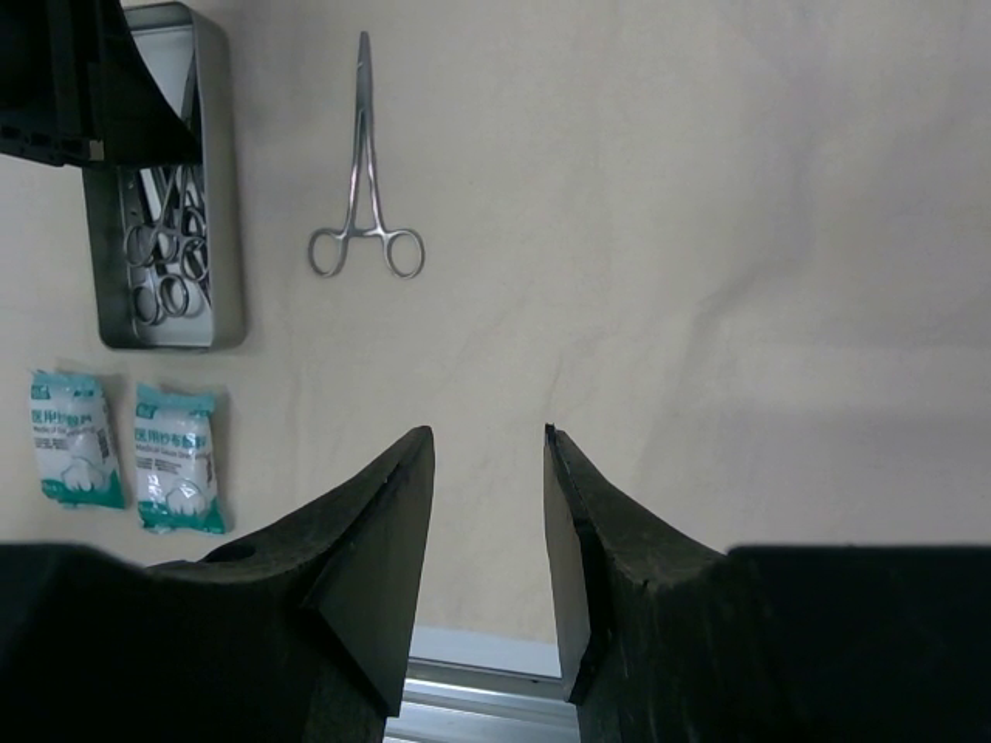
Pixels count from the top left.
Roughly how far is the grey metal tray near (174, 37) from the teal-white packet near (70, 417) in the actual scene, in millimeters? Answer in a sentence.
The vector from the grey metal tray near (174, 37) to the teal-white packet near (70, 417) has a length of 254 mm.
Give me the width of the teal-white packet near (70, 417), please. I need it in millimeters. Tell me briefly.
In reality, the teal-white packet near (70, 417) is 54 mm wide.
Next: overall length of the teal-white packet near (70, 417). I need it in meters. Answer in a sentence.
The longest measurement of the teal-white packet near (70, 417) is around 0.090 m.
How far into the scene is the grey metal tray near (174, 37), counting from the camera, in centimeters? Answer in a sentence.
The grey metal tray near (174, 37) sits 37.0 cm from the camera.
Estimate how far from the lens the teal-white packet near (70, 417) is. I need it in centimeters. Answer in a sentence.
Looking through the camera, the teal-white packet near (70, 417) is about 40.2 cm away.
